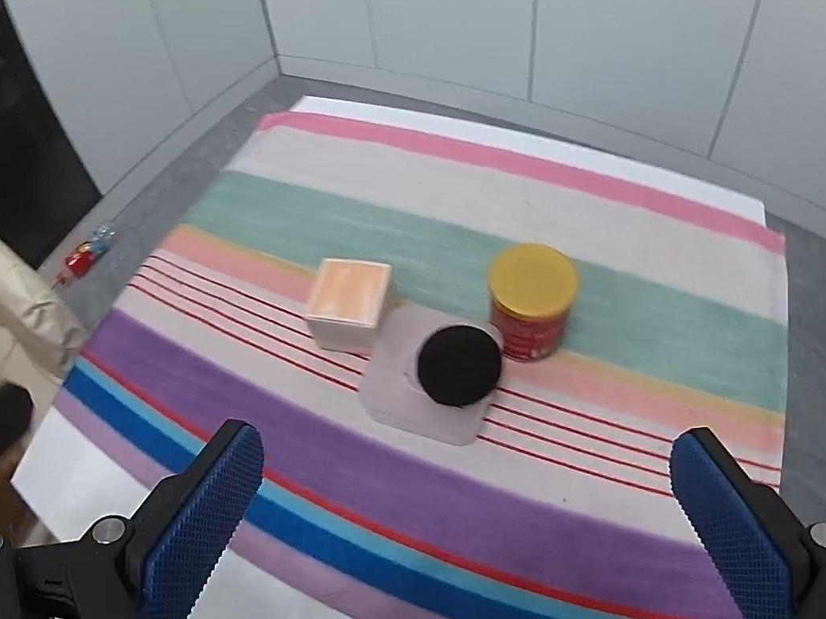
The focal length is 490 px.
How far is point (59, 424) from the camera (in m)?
0.297
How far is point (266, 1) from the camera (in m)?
1.266
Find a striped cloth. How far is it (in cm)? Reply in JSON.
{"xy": [335, 486], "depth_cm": 28.4}
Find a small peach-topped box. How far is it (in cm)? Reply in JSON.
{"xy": [351, 303], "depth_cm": 31.2}
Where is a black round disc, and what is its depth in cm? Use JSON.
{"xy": [460, 367], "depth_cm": 29.4}
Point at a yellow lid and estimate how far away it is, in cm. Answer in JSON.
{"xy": [531, 303], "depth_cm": 29.3}
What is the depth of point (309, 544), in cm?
26.1
